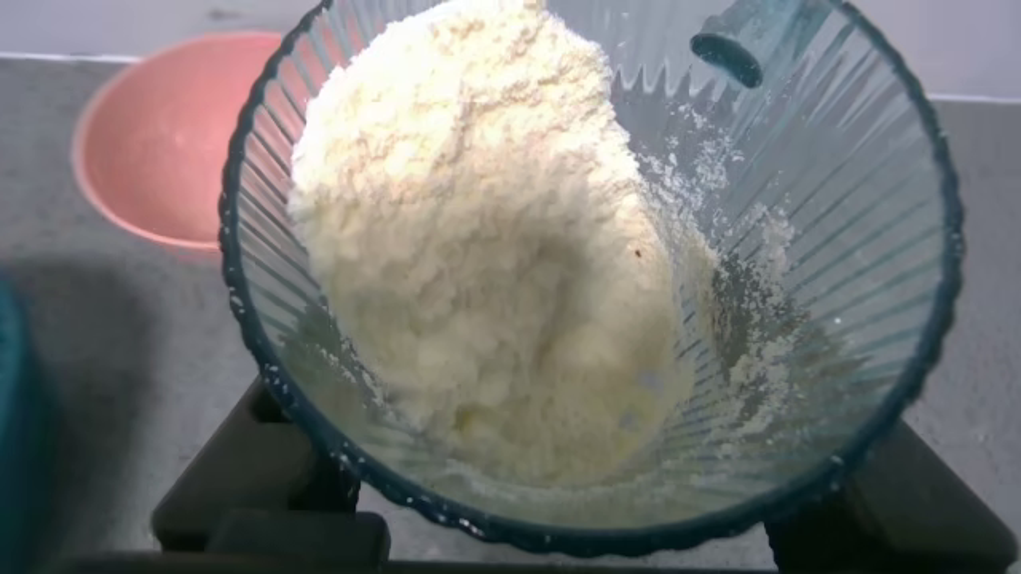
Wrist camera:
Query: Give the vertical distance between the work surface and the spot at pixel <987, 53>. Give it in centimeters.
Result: It's 4.8 centimeters up.
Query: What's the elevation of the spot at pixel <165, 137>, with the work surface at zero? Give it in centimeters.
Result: Its height is 4.8 centimeters.
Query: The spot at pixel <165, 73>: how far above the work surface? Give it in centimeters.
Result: Its height is 7.1 centimeters.
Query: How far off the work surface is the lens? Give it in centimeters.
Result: It's 28.0 centimeters up.
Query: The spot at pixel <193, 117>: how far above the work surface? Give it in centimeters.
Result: It's 4.8 centimeters up.
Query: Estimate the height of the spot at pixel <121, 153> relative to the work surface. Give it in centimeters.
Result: Its height is 6.0 centimeters.
